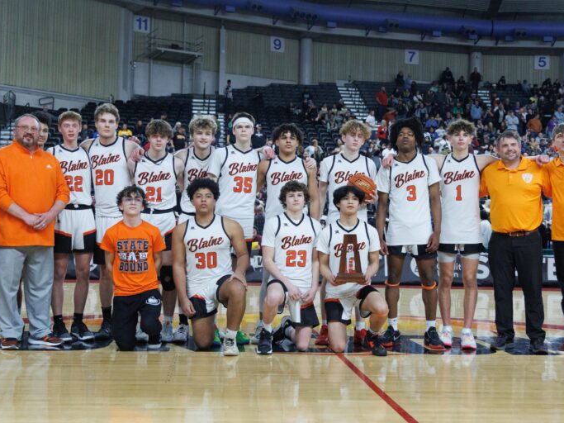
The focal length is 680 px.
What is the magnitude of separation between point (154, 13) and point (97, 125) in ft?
68.1

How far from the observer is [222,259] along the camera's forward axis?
6119mm

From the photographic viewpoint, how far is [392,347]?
6.15 metres

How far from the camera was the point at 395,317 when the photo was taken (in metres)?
6.36

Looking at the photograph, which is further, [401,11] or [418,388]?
[401,11]

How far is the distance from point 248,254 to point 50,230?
1739 millimetres

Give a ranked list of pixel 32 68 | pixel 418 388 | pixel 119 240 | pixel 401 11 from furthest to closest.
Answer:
pixel 401 11 > pixel 32 68 > pixel 119 240 > pixel 418 388

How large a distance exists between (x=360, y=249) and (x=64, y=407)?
117 inches

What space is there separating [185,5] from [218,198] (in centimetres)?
2052

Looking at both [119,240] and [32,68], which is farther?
[32,68]

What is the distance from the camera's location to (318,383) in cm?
468

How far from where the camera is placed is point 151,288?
19.9 ft

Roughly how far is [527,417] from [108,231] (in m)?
3.75

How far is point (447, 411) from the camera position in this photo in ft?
13.3

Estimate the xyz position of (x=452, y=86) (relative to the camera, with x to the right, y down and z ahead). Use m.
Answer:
(7.08, -5.20, 28.26)

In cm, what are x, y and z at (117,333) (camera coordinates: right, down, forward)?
(-142, 105, 591)

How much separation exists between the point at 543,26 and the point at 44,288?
2742cm

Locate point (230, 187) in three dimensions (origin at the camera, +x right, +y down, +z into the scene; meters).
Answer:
(-0.49, -0.23, 6.57)

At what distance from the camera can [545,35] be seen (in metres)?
28.6

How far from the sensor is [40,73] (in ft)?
75.9

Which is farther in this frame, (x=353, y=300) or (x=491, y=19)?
(x=491, y=19)

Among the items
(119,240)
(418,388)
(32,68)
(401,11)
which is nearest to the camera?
(418,388)

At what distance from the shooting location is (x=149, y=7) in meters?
25.2
